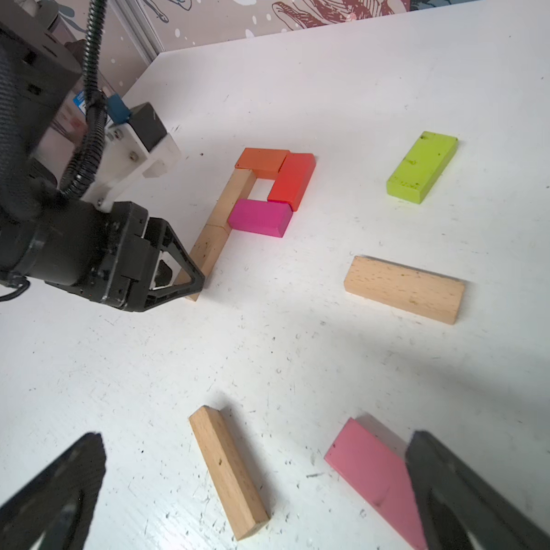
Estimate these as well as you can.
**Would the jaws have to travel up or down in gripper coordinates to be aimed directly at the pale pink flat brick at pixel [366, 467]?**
down

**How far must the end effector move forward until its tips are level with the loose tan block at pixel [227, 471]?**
about 5.9 centimeters

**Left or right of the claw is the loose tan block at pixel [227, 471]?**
left

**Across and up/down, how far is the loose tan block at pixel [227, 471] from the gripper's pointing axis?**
left 1.9 centimeters, down 10.4 centimeters

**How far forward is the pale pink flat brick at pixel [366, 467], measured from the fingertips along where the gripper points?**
about 5.0 centimeters

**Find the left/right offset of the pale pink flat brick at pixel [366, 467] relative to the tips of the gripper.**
right 6.2 centimeters

